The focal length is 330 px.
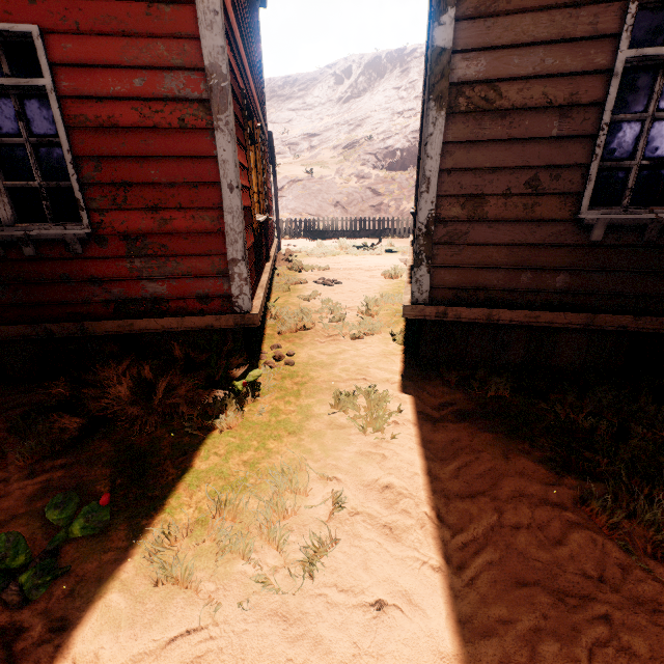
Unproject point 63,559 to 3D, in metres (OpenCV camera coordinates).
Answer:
(-1.42, 1.20, 1.75)

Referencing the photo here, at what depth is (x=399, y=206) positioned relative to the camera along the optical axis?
21172 millimetres

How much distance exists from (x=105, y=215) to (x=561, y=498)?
4.21 m

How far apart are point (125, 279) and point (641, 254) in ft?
15.5

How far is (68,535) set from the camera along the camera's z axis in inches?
67.2

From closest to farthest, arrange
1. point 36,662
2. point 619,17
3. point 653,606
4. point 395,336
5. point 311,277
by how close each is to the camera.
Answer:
point 36,662, point 653,606, point 619,17, point 395,336, point 311,277

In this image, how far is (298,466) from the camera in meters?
2.36

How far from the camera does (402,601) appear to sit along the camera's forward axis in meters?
1.56

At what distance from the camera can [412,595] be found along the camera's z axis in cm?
159

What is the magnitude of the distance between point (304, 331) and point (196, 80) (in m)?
3.06

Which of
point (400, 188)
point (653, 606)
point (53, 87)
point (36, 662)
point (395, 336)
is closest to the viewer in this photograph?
point (36, 662)

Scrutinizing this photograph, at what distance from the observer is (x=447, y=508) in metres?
2.03

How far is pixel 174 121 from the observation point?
2838 mm

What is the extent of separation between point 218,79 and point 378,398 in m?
3.09

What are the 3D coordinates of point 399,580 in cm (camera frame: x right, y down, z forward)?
(34, 123, 164)

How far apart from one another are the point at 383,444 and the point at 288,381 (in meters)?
1.33

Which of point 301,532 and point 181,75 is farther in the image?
point 181,75

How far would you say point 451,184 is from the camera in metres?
3.00

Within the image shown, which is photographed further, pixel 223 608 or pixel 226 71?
pixel 226 71

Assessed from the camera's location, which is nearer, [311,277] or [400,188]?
[311,277]

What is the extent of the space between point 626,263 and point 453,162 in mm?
1752

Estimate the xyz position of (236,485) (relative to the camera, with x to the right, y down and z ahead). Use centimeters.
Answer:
(-63, 100, 218)

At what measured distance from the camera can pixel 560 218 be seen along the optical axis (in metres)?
2.90
